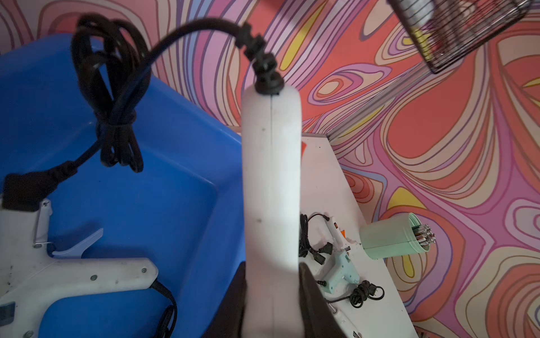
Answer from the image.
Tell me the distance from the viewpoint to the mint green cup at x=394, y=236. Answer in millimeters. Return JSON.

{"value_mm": 557}

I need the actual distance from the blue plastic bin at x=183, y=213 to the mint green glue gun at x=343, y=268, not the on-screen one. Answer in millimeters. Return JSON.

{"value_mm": 406}

